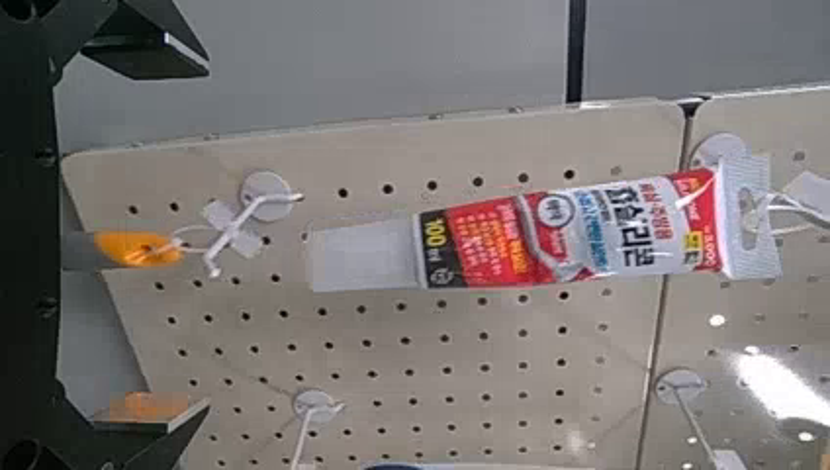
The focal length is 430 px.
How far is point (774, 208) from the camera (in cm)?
18.9
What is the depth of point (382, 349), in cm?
32.0
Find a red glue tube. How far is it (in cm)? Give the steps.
Position in the image: (652, 226)
Opposite edges: (312, 233), (740, 217)
Span in the image = sqrt((740 - 312)**2 + (233 - 217)**2) = 428 px
True span ~ 18.6 cm
Distance from the camera = focal length * true span / span in the image = 430 * 18.6 / 428 = 18.7 cm
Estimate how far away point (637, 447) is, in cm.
35.2
